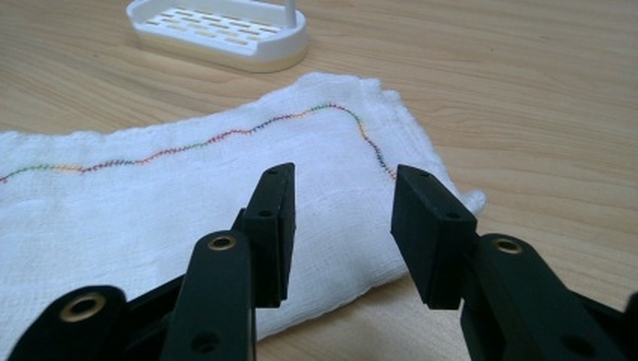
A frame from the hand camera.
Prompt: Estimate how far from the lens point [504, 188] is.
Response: Its depth is about 0.171 meters.

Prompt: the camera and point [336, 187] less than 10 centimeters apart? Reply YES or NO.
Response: NO.

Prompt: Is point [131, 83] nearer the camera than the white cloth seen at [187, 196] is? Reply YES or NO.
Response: NO.

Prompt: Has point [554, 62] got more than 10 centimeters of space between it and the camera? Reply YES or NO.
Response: YES.

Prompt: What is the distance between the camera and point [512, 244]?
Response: Roughly 0.069 meters from the viewpoint.

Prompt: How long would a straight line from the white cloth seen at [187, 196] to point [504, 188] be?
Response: I'd say 0.164 meters.

